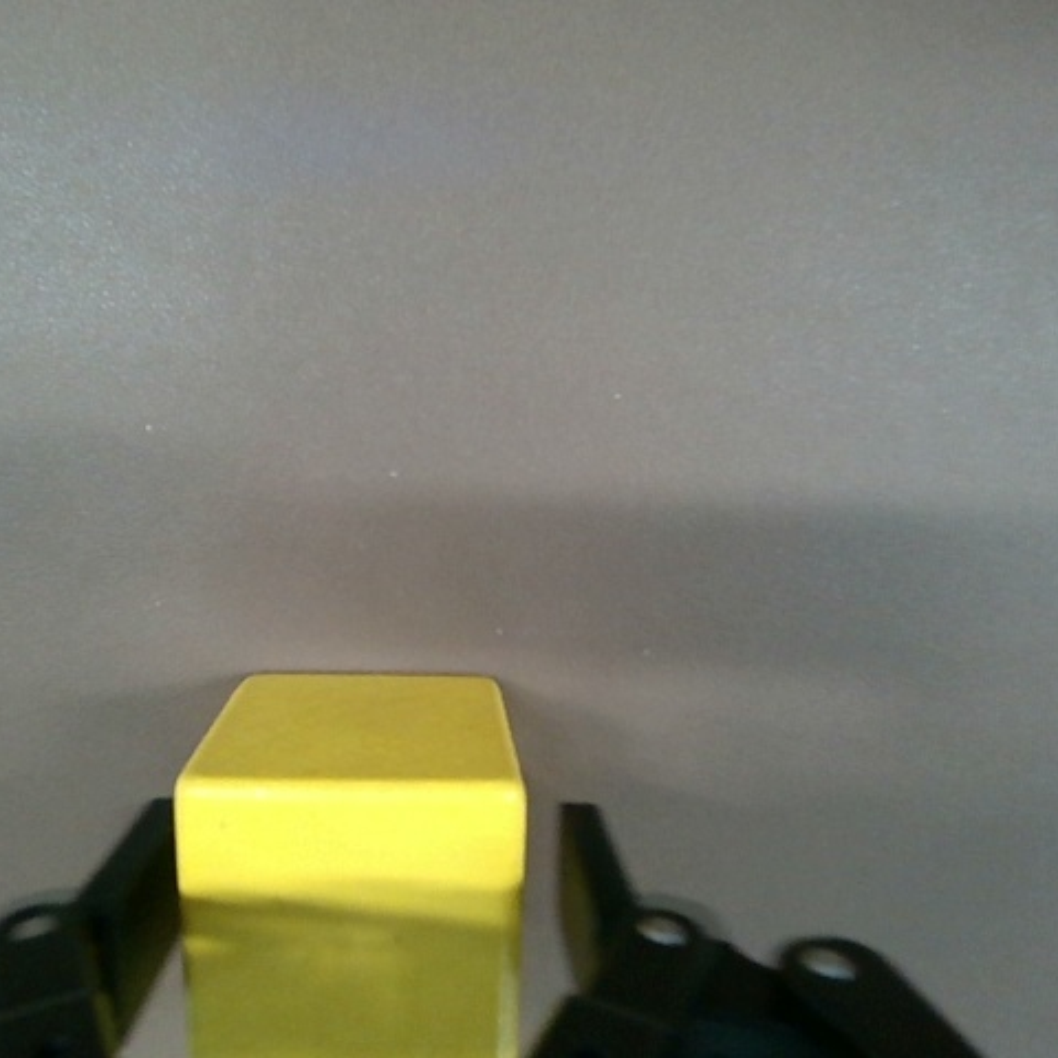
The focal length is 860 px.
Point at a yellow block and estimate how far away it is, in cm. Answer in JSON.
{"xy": [351, 805], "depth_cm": 11.8}
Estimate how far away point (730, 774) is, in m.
0.166
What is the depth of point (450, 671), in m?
0.162
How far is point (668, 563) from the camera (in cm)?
15.9
